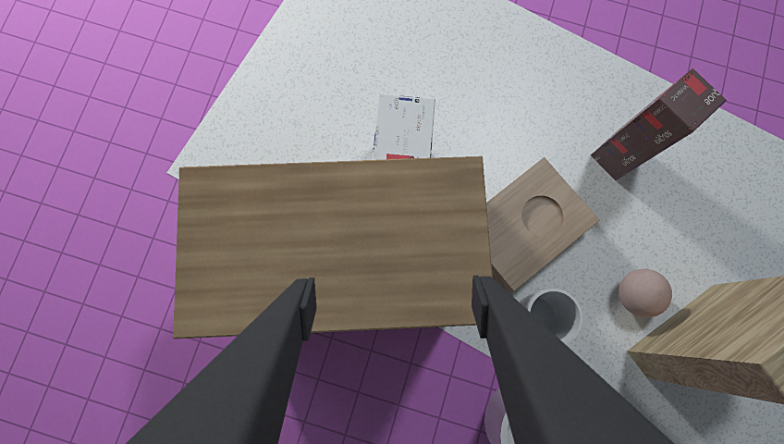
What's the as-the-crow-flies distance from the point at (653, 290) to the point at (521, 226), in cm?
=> 12.1
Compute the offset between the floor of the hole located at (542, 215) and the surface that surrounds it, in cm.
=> 0.4
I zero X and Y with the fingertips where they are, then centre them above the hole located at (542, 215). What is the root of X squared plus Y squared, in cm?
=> 16.4
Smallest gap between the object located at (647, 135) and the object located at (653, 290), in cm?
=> 8.8
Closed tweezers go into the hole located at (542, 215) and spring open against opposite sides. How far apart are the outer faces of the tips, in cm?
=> 3.8
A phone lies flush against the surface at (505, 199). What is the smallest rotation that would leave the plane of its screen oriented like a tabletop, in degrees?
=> 0
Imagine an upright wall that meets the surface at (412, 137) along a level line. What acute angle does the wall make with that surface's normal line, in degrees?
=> 0
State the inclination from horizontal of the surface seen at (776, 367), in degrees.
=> 0
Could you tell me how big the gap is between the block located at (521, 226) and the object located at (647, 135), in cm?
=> 5.0
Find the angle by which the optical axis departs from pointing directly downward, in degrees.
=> 11
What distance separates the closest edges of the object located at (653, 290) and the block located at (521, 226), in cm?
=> 5.3
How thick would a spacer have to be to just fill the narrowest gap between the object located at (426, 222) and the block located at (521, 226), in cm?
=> 1.3
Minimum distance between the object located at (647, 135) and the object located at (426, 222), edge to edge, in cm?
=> 16.4
